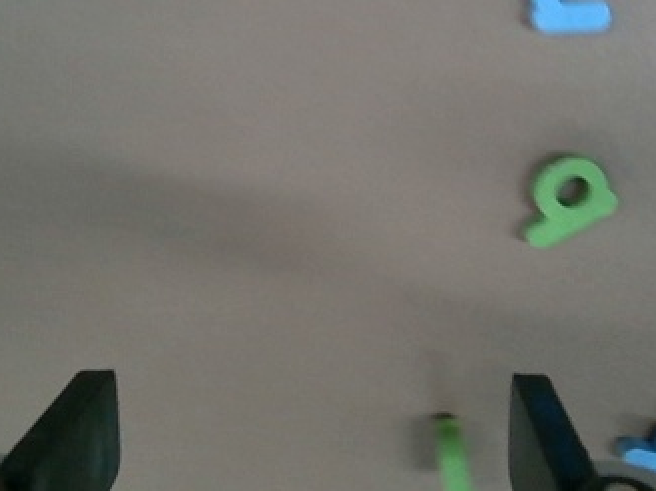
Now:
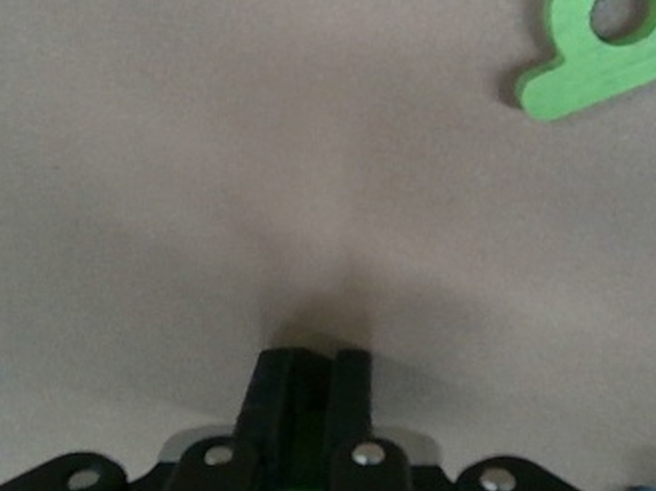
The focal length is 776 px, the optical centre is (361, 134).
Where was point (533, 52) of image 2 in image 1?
[529, 212]
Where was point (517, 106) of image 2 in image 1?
[526, 240]
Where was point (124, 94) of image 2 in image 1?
[322, 261]
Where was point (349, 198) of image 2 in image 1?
[446, 298]
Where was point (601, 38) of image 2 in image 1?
[564, 204]
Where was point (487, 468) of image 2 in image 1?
on the gripper
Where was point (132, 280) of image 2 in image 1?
[332, 358]
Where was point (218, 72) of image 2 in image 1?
[371, 243]
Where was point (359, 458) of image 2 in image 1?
on the gripper
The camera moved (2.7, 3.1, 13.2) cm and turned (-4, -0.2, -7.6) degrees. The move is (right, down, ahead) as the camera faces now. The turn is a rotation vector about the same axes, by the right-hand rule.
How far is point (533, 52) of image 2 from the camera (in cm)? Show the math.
Same point in image 1: (529, 212)
Lens distortion: small
Corrected for the turn = (529, 212) rotated by (4, 0.2, 7.6) degrees = (523, 179)
Shift in y = 179 - 52 = 127 px
Pixels from centre = 179 - 134 = 45 px
Depth = (focal length * move down - pixels from centre * move ahead) / shift = (776 * 3.1 - 45 * 13.2) / 127 = (2405.6 - 594) / 127 = 1811.6 / 127 = 14.3 cm
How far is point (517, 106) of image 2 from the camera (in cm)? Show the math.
Same point in image 1: (526, 240)
Lens distortion: small
Corrected for the turn = (526, 240) rotated by (4, 0.2, 7.6) degrees = (516, 206)
Shift in y = 206 - 106 = 100 px
Pixels from centre = 206 - 134 = 72 px
Depth = (focal length * move down - pixels from centre * move ahead) / shift = (776 * 3.1 - 72 * 13.2) / 100 = (2405.6 - 950.4) / 100 = 1455.2 / 100 = 14.6 cm
